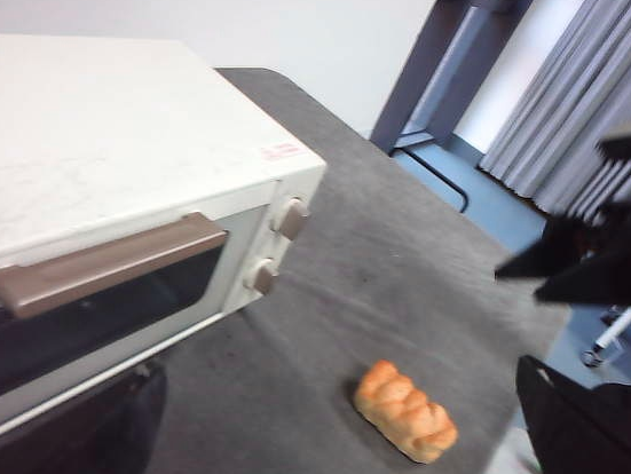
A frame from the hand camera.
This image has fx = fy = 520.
the depth at the bread seen at (405, 411)?
1: 236.9 cm
2: 23.0 cm
3: 50.0 cm
4: 108.9 cm
3: 50.0 cm
Camera-to-surface at (490, 396) range?
1: 40.6 cm
2: 26.1 cm
3: 63.1 cm
3: 63.1 cm
Give the depth of the surface at (198, 275) relative to the camera.
1: 28.0 cm
2: 42.4 cm
2: 42.4 cm
Need depth of the surface at (425, 459) from the camera.
1: 49.7 cm
2: 23.8 cm
3: 34.4 cm
1: 49.7 cm
